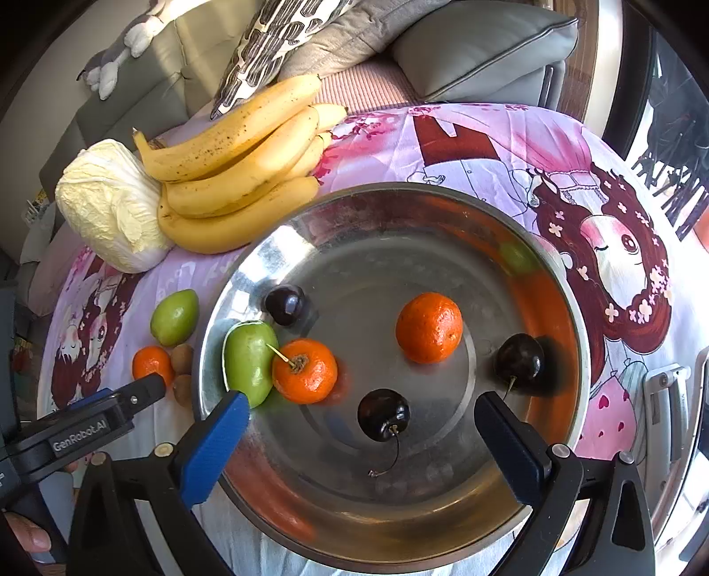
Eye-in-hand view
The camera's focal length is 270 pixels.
### Is the distance from the camera to the green jujube at x=248, y=361 smaller than the distance from the camera to the bananas at x=238, y=169? True or false?
true

### Is the distance from the camera to the surface at x=378, y=451 smaller than the distance from the camera to the steel plate at x=442, y=212? True or false?
true

### Is the distance from the camera to the surface at x=488, y=518 smaller than the distance from the camera to the surface at x=350, y=386? True or false?
true

### Is the distance from the camera to the surface at x=474, y=361 smaller than the distance from the camera to the surface at x=147, y=219? True or false?
true

### Is the distance from the camera to the surface at x=157, y=280 smaller than the distance from the camera to the surface at x=190, y=169? True or false?
false

### How far does the green jujube at x=248, y=361 sit from the steel plate at x=442, y=212 in inches? Tell me briefly.
Approximately 6.0 inches.

